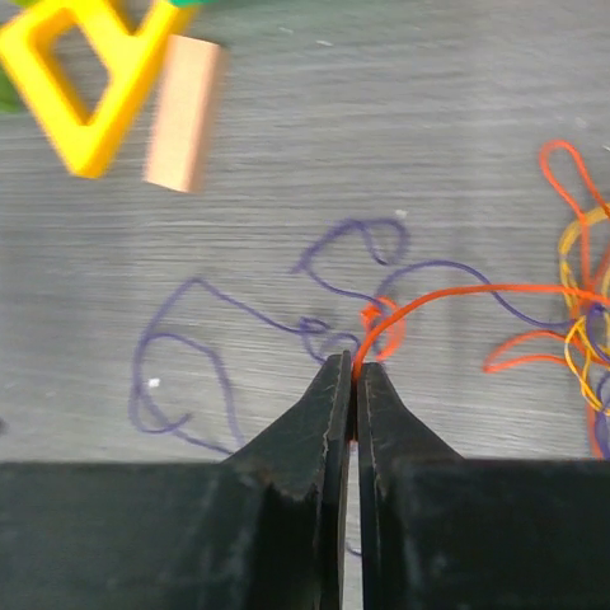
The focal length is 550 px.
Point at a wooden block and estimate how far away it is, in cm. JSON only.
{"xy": [193, 64], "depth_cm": 27.3}
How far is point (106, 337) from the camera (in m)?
0.325
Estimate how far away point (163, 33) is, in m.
0.277
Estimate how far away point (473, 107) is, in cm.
24.6
